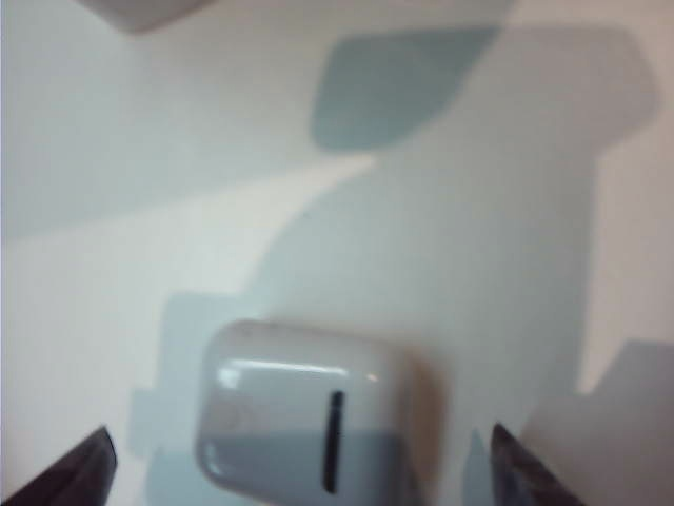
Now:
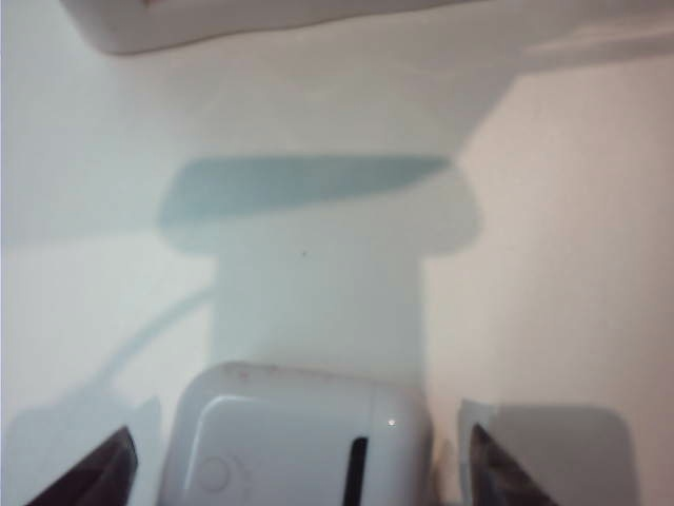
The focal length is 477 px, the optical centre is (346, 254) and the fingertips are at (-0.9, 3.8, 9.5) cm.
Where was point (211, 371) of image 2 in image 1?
[224, 328]
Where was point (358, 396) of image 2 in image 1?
[340, 350]
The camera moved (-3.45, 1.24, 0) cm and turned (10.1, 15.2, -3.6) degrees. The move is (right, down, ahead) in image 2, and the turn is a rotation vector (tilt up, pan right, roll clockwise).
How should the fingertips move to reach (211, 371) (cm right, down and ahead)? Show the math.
In image 1: (224, 328)
Lens distortion: small
Without the rotation = (224, 328) rotated by (-10.1, -15.2, 3.6) degrees = (57, 419)
Parallax in x = 57 - 211 = -154 px
Pixels from centre = 57 - 346 = -289 px
Depth = (focal length * move right - pixels from centre * move ahead) / parallax = (477 * (-3.45) - (-289) * 0) / (-154) = (-1645.65 - 0) / (-154) = -1645.65 / (-154) = 10.7 cm
Right of the camera = (x - centre x) * depth / focal length = (211 - 346) * 10.7 / 477 = -3.0 cm
Down from the camera = (y - centre y) * depth / focal length = (371 - 254) * 10.7 / 477 = 2.6 cm
Offset = (right, down, depth) - fingertips = (-3.0, 2.6, 10.7) - (-0.9, 3.8, 9.5) = (-2.1, -1.2, 1.2) cm
Would closing now pinch that exact spot? no
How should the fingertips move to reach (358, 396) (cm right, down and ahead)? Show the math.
In image 1: (340, 350)
Lens distortion: small
Without the rotation = (340, 350) rotated by (-10.1, -15.2, 3.6) degrees = (196, 444)
Parallax in x = 196 - 358 = -162 px
Pixels from centre = 196 - 346 = -150 px
Depth = (focal length * move right - pixels from centre * move ahead) / parallax = (477 * (-3.45) - (-150) * 0) / (-162) = (-1645.65 - 0) / (-162) = -1645.65 / (-162) = 10.2 cm
Right of the camera = (x - centre x) * depth / focal length = (358 - 346) * 10.2 / 477 = 0.3 cm
Down from the camera = (y - centre y) * depth / focal length = (396 - 254) * 10.2 / 477 = 3.0 cm
Offset = (right, down, depth) - fingertips = (0.3, 3.0, 10.2) - (-0.9, 3.8, 9.5) = (1.2, -0.8, 0.7) cm
Would closing now pinch that exact spot? maybe
